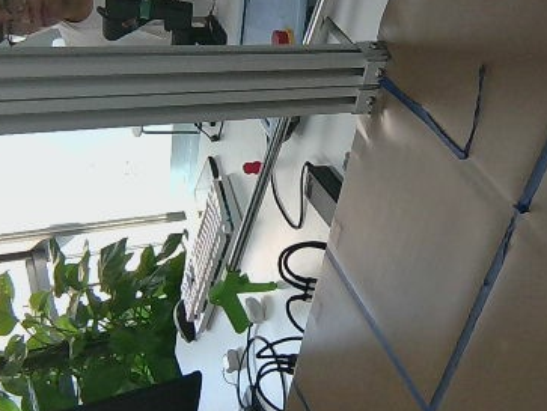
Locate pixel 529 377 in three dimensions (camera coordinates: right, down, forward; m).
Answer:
(0.197, 0.132, 0.527)

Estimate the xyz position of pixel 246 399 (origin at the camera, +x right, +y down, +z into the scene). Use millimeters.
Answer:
(-52, 381, 1399)

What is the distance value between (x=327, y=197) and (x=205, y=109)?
0.341 metres

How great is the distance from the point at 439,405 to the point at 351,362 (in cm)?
16.8

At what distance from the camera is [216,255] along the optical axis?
54.95 inches

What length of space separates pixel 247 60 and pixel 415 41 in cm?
15.0

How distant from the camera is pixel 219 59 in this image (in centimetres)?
58.4

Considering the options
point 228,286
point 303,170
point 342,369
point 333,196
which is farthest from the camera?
point 228,286

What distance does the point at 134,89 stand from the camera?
1.868 feet

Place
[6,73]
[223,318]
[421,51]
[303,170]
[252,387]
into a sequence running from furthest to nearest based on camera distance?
[223,318], [252,387], [303,170], [421,51], [6,73]

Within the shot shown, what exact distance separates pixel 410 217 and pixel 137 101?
267 millimetres

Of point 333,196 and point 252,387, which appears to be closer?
point 333,196

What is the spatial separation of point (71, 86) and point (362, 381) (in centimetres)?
45.0

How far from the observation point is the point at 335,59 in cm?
62.6

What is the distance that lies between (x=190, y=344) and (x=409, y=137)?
1284mm

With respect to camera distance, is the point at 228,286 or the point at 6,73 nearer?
the point at 6,73

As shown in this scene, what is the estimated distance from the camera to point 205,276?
1473 millimetres

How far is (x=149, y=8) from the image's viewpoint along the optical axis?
1.253 metres

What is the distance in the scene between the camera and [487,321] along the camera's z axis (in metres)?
0.566

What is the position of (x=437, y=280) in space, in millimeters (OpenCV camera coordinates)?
(148, 68, 625)

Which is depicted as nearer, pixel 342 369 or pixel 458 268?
pixel 458 268

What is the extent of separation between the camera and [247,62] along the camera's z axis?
594 millimetres

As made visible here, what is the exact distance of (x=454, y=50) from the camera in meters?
0.562
